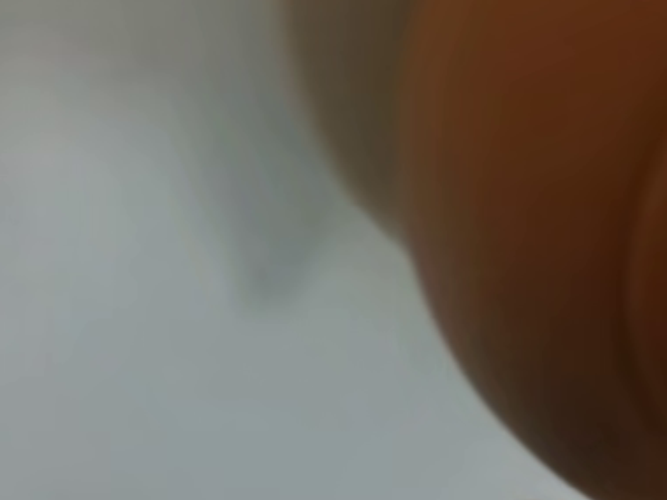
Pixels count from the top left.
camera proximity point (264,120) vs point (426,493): point (264,120)
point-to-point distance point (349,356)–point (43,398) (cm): 4.7
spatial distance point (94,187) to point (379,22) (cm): 4.3
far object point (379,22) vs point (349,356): point (349,356)
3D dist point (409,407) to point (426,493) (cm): 1.9
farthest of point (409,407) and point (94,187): point (409,407)
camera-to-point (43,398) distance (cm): 15.9
